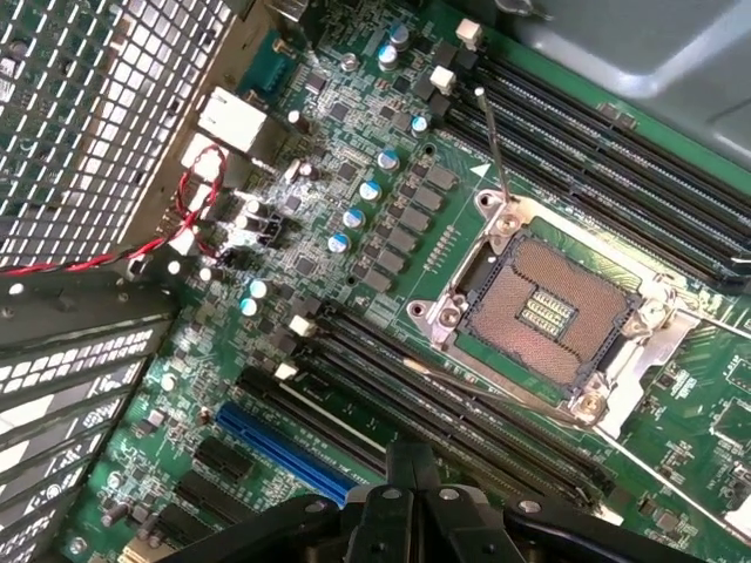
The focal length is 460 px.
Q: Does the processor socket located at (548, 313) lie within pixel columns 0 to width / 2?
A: no
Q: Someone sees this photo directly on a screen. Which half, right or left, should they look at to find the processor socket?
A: right
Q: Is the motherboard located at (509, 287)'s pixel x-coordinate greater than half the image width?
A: yes
